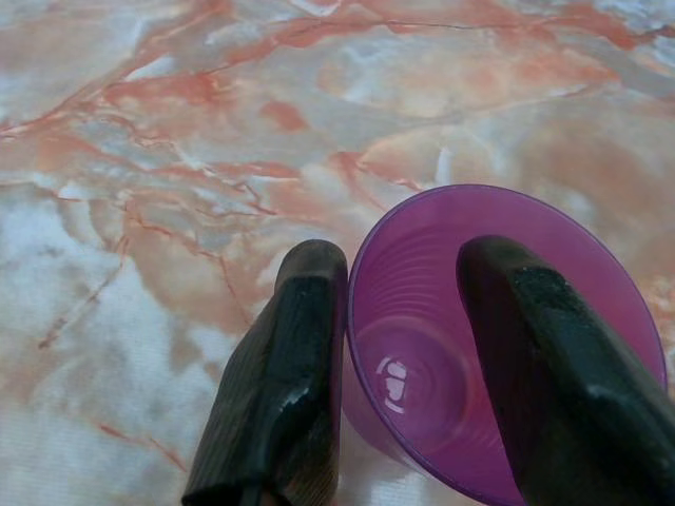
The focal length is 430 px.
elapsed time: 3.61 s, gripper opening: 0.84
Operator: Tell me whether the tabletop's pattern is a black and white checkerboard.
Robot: No, it's a marble-like pattern.
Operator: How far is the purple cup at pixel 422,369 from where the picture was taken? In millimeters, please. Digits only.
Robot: 157
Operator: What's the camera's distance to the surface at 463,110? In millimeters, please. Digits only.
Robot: 244
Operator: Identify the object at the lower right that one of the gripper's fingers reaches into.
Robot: It is a purple plastic cup.
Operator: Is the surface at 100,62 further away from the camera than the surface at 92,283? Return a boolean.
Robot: True
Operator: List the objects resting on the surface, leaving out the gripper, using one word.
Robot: Cup
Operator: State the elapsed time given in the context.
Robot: 3.61 s
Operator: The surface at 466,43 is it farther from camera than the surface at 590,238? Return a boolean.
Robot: True
